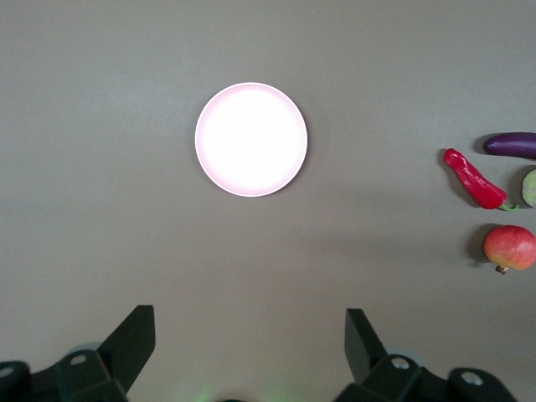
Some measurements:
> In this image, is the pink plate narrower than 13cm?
no
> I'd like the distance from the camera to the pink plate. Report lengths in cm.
58.7cm
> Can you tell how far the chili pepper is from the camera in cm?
56.2cm
